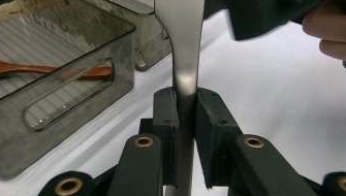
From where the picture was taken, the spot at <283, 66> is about 32 cm away.
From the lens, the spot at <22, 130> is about 16 cm away.
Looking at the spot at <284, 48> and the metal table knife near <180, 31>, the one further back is the spot at <284, 48>.
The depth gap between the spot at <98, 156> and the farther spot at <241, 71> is 10 cm.
